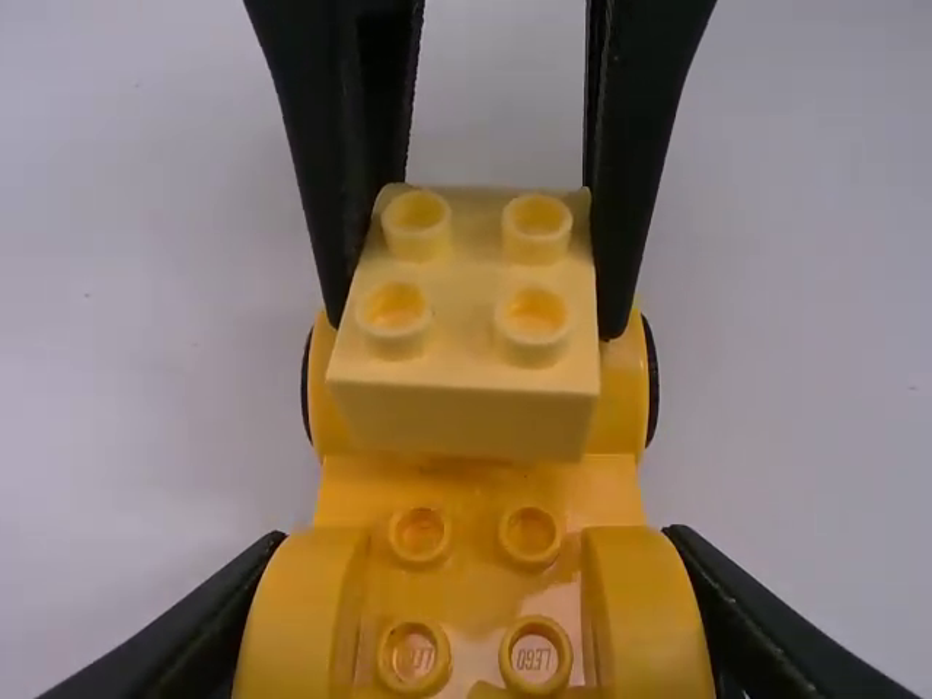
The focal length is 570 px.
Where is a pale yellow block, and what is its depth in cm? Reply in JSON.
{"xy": [428, 377], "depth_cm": 7.1}
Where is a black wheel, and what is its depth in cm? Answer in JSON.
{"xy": [648, 335], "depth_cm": 9.9}
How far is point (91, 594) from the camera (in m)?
0.102
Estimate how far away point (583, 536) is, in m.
0.085
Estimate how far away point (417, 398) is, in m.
0.073
